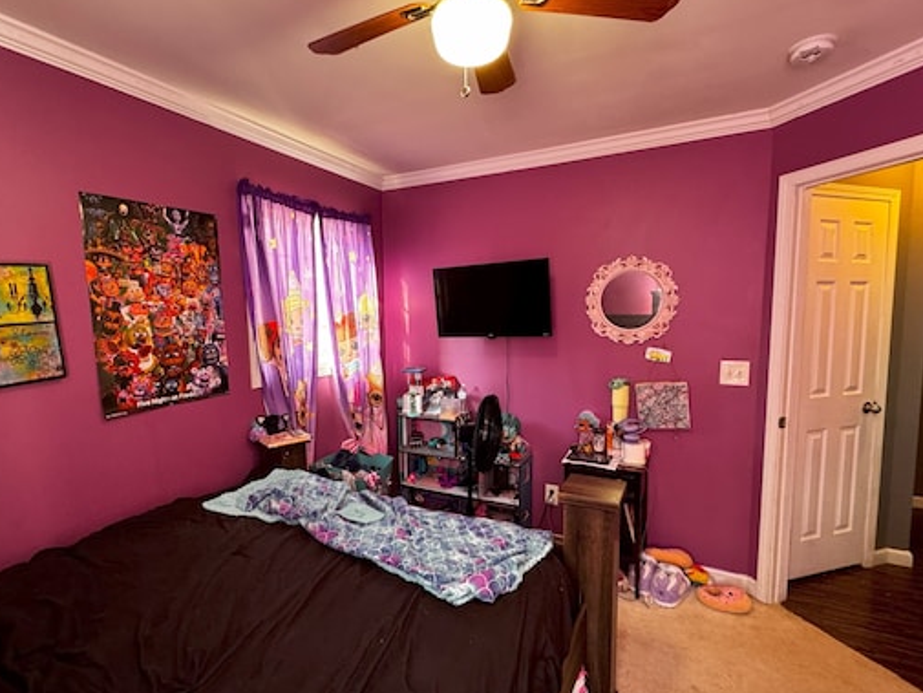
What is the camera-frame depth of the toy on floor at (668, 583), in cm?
261.7
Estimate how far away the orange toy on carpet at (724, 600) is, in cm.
256.3
